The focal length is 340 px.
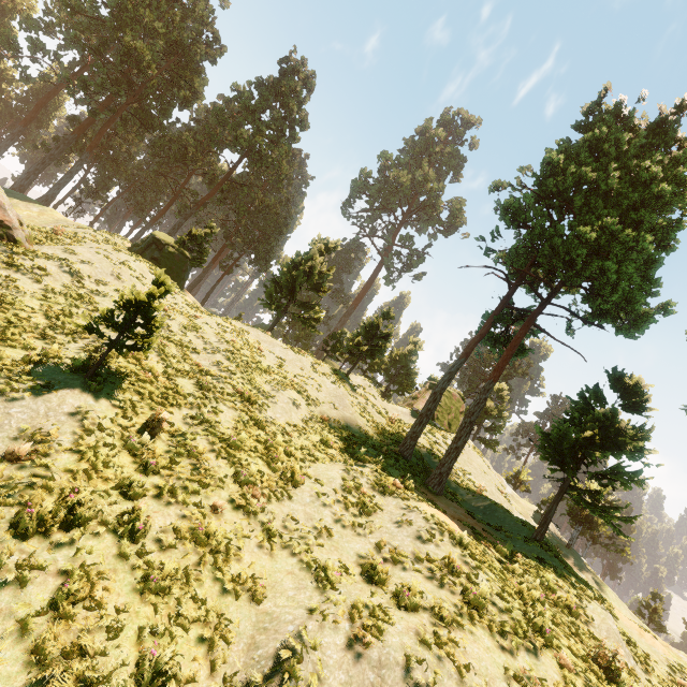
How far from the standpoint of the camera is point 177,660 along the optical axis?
531 cm

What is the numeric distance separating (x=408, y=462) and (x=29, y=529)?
14.8 meters

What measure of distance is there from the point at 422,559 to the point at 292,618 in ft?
12.4

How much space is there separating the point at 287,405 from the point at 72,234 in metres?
20.5

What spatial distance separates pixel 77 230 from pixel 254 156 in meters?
19.9

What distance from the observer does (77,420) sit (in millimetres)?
8453

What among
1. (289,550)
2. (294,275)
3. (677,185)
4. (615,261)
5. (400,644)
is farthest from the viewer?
(294,275)

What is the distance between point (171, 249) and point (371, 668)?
27.9 meters

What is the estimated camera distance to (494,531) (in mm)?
15039

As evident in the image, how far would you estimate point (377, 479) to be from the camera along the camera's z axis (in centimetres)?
1235

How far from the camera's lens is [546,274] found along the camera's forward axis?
65.4 feet

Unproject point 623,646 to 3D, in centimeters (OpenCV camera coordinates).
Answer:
(862, 935, 1059)

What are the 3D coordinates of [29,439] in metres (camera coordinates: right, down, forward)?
(-6.97, 2.13, 7.62)

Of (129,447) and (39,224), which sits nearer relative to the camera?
(129,447)

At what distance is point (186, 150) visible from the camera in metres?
44.8

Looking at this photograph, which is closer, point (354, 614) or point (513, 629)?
point (354, 614)

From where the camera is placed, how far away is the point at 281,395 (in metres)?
15.7

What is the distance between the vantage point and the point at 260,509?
346 inches

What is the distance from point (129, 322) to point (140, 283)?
1155 centimetres

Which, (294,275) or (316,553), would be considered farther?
(294,275)

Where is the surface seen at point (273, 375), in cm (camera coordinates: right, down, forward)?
(-375, 169, 1833)

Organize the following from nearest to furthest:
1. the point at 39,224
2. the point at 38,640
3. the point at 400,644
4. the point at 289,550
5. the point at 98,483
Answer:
1. the point at 38,640
2. the point at 400,644
3. the point at 98,483
4. the point at 289,550
5. the point at 39,224

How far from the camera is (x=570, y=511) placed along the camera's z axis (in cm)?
3212
